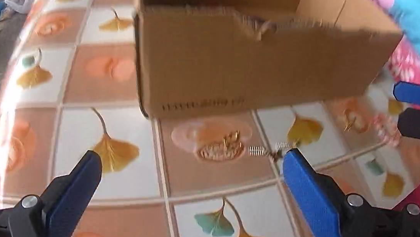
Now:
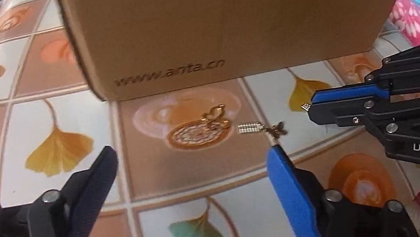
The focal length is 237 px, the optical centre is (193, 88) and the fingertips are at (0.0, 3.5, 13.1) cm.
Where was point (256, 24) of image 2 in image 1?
[273, 76]
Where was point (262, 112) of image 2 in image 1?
[267, 140]
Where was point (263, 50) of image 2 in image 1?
[275, 93]
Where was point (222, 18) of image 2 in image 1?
[250, 71]
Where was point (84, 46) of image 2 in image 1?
[147, 81]
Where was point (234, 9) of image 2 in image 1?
[260, 66]
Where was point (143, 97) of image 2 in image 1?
[178, 119]
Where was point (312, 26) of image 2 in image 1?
[314, 78]
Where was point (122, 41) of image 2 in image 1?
[177, 81]
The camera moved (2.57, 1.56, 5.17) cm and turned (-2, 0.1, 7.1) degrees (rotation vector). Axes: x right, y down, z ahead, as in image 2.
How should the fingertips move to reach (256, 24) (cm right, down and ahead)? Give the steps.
In image 1: (273, 76)
Lens distortion: small
With the camera's turn undone = (273, 76) rotated by (2, -0.1, -7.1) degrees = (270, 58)
Shift in y = 58 - 24 = 34 px
Pixels from centre = 58 - 88 = -30 px
Depth = (focal length × move down - pixels from centre × move ahead) / shift = (237 × 1.56 - (-30) × 5.17) / 34 = (369.72 - (-155.1)) / 34 = 524.82 / 34 = 15.4 cm
Right of the camera ≈ 4.3 cm
Down from the camera ≈ -4.4 cm
From the fingertips = (right, down, depth) - fingertips = (4.3, -4.4, 15.4) - (0.0, 3.5, 13.1) = (4.3, -7.9, 2.3) cm
If I closed now, would that point be between the fingertips? no
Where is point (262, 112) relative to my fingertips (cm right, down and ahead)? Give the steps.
In image 1: (267, 140)
Lens distortion: too large to triangulate
Depth ≈ 16.3 cm
Right of the camera ≈ 4.9 cm
Down from the camera ≈ 1.7 cm
From the fingertips = (right, down, depth) - fingertips = (4.9, 1.7, 16.3) - (0.0, 3.5, 13.1) = (4.9, -1.8, 3.2) cm
If I closed now, would that point be between the fingertips? no
